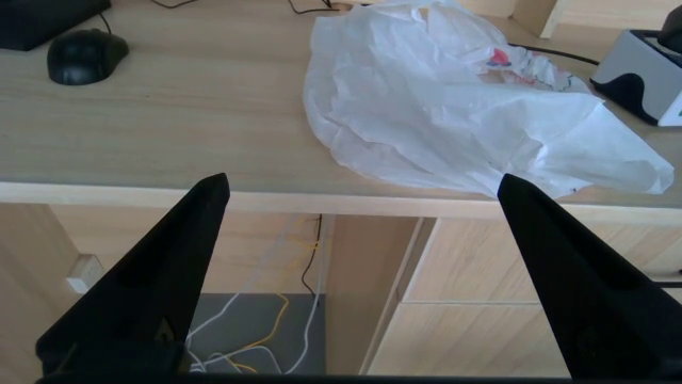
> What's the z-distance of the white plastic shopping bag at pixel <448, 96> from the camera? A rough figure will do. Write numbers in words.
two hundred fourteen millimetres
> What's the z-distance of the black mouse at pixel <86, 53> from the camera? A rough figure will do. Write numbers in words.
three hundred forty-five millimetres
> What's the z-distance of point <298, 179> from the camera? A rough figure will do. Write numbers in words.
two hundred eighty-two millimetres
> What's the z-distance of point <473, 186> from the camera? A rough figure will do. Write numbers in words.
two hundred seventy-two millimetres
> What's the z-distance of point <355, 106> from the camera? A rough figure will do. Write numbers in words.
three hundred six millimetres
